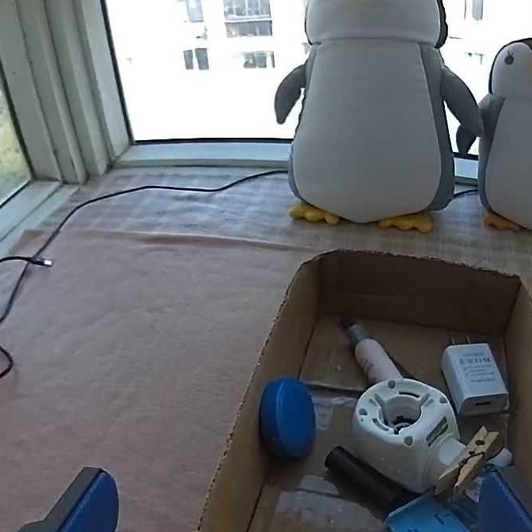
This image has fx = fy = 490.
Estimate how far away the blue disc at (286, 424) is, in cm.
30.1
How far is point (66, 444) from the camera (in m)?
0.33
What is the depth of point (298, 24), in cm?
51.8
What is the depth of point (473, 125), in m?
0.45
